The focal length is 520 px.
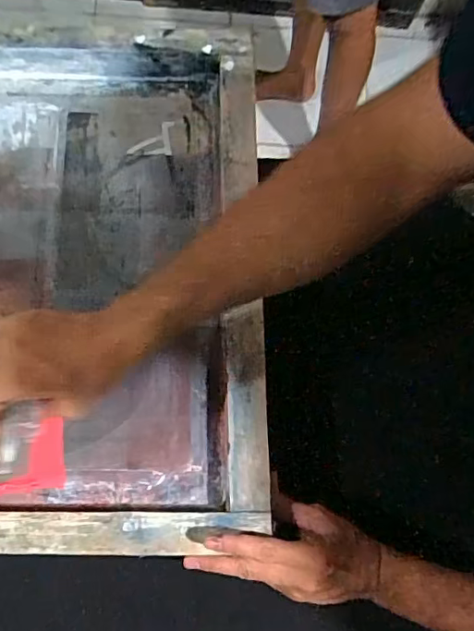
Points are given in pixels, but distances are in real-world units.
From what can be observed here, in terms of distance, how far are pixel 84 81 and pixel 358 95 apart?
2.750 feet

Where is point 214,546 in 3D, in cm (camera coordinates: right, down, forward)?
(-2.0, 18.7, 39.3)

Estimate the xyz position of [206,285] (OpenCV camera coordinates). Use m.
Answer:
(-0.026, -0.016, 0.389)

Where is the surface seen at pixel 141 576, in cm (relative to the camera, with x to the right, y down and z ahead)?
(-9.8, 26.7, 48.3)

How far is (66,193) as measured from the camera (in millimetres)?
587

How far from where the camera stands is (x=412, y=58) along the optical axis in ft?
6.210

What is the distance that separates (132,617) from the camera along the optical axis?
1.487 ft

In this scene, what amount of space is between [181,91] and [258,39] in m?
1.236

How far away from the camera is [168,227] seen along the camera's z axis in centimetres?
58.6

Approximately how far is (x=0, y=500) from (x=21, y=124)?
42.2 cm

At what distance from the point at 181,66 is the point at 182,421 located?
41.2 centimetres

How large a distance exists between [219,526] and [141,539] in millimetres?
68

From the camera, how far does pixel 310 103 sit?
162.3cm

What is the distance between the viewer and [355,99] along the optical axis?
1.350 meters

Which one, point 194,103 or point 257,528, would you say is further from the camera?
point 194,103

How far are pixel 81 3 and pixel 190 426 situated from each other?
163.5 centimetres

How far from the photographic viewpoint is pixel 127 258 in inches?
22.11

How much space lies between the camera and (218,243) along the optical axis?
0.398 meters

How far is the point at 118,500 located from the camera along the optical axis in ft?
1.479

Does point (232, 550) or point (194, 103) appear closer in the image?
point (232, 550)

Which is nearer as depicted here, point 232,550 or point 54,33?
point 232,550
